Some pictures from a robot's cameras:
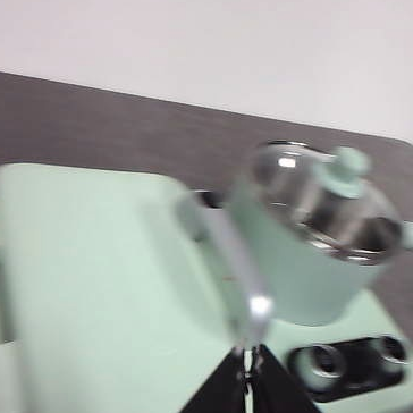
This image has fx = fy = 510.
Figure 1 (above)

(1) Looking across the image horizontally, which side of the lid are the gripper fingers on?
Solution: Left.
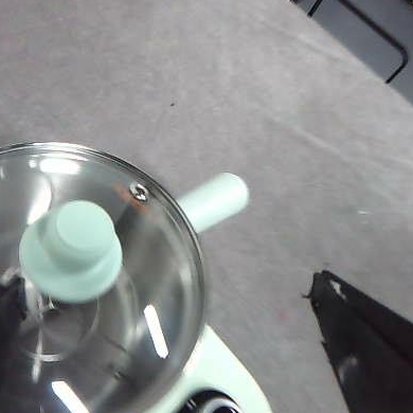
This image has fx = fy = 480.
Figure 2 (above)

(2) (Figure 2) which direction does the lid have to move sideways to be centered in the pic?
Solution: Right.
